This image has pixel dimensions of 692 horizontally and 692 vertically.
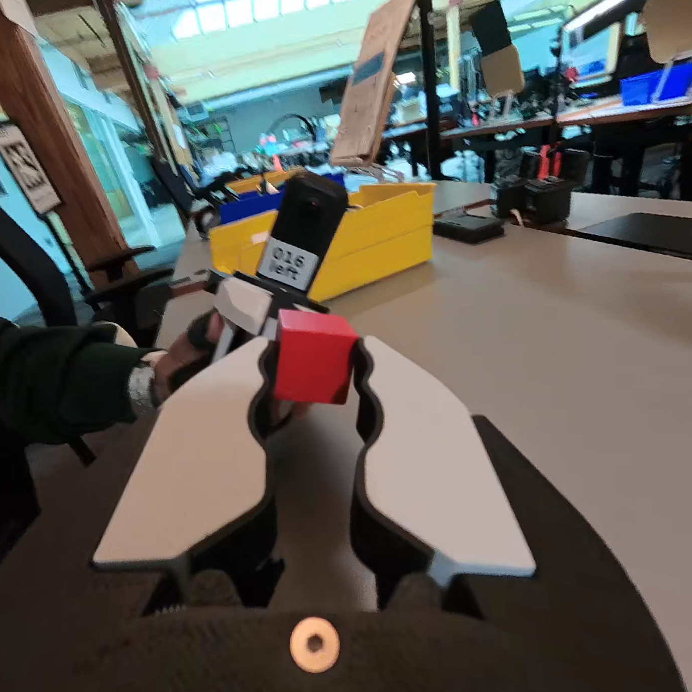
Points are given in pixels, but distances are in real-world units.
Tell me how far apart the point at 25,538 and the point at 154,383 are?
261mm

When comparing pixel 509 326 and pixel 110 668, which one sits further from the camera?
pixel 509 326

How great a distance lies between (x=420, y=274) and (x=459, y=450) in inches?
19.98

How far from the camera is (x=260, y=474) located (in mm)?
77

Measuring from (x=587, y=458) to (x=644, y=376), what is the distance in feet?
0.32

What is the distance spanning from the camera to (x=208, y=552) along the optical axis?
2.45 inches

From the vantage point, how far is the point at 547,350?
0.35 meters

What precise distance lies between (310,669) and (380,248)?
1.767ft

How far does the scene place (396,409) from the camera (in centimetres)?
9.7

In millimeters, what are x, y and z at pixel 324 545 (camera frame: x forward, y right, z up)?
(220, -13, -112)

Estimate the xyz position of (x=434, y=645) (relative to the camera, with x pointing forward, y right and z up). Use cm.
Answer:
(5.0, 1.1, -3.8)

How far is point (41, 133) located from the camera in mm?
1479

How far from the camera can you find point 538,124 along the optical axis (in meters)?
2.21

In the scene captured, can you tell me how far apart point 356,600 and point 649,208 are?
0.68 m

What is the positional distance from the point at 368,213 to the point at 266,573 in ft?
1.43

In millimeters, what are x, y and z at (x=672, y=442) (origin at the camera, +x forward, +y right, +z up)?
(243, 185, -56)

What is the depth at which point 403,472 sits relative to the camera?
0.08 meters

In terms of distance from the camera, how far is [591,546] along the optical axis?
6.9 centimetres

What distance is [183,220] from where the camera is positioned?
13.701 feet
